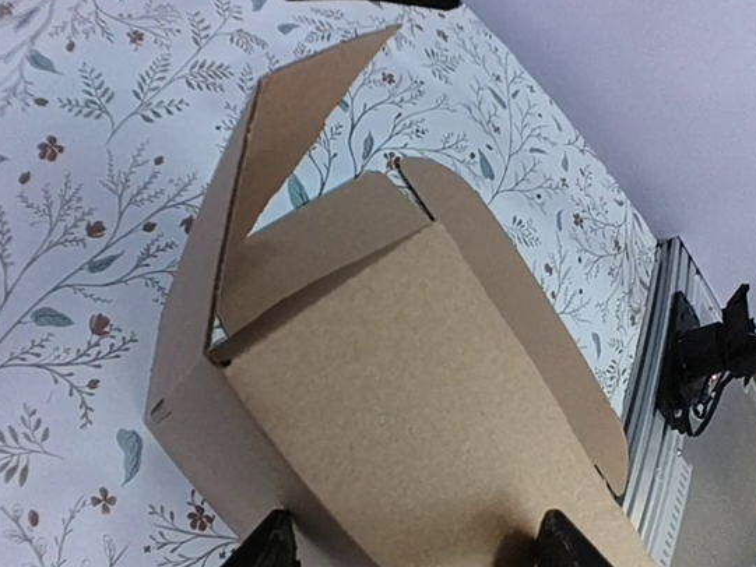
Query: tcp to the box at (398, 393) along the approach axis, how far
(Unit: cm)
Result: 0.8 cm
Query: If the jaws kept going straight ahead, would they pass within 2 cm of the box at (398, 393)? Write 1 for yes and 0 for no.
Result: 0
